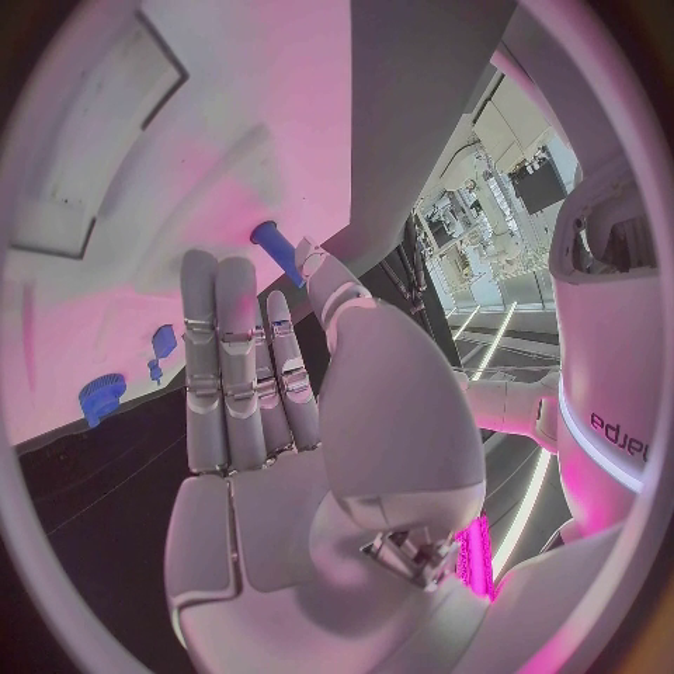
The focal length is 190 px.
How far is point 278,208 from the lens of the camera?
124 mm

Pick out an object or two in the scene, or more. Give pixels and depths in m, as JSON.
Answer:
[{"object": "blue peg", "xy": [275, 249], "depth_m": 0.121}]

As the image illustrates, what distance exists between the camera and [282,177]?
10.3 cm

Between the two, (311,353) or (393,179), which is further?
(311,353)

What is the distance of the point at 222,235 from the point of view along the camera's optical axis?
10.5 centimetres

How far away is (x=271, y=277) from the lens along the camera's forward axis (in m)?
0.217

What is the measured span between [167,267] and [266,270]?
10.8 cm

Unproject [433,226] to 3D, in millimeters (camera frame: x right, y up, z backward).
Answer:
(1803, 1539, -2834)

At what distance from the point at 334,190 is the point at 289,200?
0.151 feet

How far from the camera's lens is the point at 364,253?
1.328ft

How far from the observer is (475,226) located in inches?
89.85

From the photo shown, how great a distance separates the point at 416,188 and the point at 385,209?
0.060m

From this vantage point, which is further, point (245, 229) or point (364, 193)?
point (364, 193)

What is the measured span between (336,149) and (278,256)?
0.239 feet

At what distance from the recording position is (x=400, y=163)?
0.164 metres

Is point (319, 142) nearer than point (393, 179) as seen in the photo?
Yes

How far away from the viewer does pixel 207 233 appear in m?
0.095

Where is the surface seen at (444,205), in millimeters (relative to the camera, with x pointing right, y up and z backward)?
(1927, 1769, -2577)
